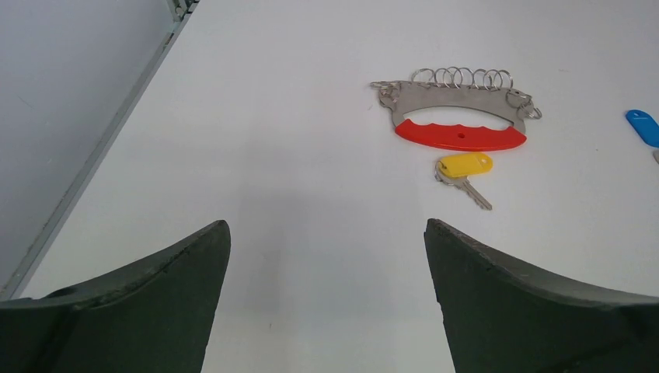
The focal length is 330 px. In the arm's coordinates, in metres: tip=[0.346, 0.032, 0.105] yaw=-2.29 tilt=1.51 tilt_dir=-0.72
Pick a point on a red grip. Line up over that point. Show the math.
Red grip: at (454, 137)
Going straight down, the gripper lands at: (333, 296)
Offset right in the picture ≈ 0.111 m
Offset up in the picture ≈ 0.141 m
Picture right, in the arm's axes = (cos(yaw), sin(yaw)) = (cos(-2.29), sin(-2.29)) = (-0.659, -0.752)
Picture up, in the arm's axes = (-sin(yaw), cos(yaw)) = (0.752, -0.659)
Move = offset right * picture right + offset up * picture up = 0.111 * (-0.659, -0.752) + 0.141 * (0.752, -0.659) = (0.033, -0.176) m
New position = tip + move = (0.346, 0.032) + (0.033, -0.176) = (0.379, -0.144) m
Distance to move = sqrt(0.033^2 + (-0.176)^2) = 0.179 m
Already lined up (within 0.02 m)? 0.179 >= 0.02, so no
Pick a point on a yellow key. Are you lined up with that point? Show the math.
Yellow key: at (468, 163)
Going straight down, the gripper lands at: (333, 296)
Offset right in the picture ≈ 0.118 m
Offset up in the picture ≈ 0.113 m
Picture right, in the arm's axes = (cos(yaw), sin(yaw)) = (cos(-2.29), sin(-2.29)) = (-0.659, -0.752)
Picture up, in the arm's axes = (-sin(yaw), cos(yaw)) = (0.752, -0.659)
Move = offset right * picture right + offset up * picture up = 0.118 * (-0.659, -0.752) + 0.113 * (0.752, -0.659) = (0.007, -0.163) m
New position = tip + move = (0.346, 0.032) + (0.007, -0.163) = (0.353, -0.131) m
Distance to move = sqrt(0.007^2 + (-0.163)^2) = 0.163 m
Lined up (within 0.02 m)? 0.163 >= 0.02, so no
